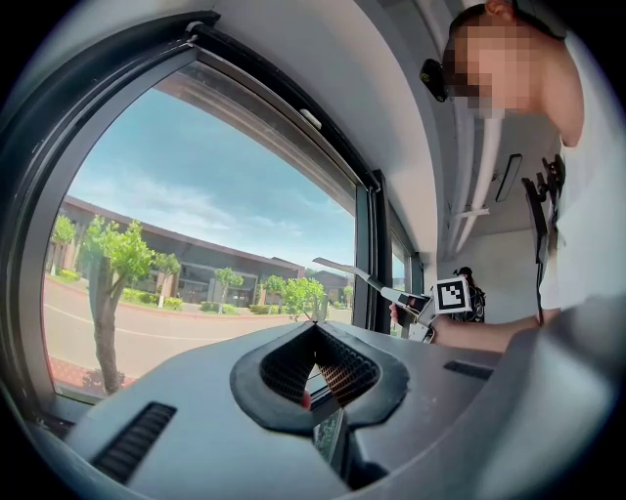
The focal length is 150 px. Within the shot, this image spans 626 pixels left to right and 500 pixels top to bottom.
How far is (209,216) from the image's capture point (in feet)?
0.823

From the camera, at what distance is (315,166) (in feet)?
1.612

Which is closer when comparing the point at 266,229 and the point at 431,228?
the point at 266,229

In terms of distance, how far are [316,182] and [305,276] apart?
32.2cm

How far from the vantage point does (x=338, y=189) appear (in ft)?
1.906

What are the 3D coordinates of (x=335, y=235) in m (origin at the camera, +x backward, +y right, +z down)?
(-0.533, 0.079, -0.049)

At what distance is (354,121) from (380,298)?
678mm

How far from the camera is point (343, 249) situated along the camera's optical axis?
56.0 centimetres

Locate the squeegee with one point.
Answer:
(352, 273)

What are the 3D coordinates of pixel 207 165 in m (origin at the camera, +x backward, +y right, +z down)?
(-0.244, -0.220, -0.174)

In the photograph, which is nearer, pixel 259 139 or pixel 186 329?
pixel 186 329

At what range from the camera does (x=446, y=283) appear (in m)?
0.226

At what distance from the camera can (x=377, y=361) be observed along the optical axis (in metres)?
0.055

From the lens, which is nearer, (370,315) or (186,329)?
(186,329)

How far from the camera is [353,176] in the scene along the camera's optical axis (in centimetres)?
63.2

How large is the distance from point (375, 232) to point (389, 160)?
37.5 cm

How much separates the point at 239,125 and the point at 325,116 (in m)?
0.241

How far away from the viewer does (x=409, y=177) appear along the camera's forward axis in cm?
66.6
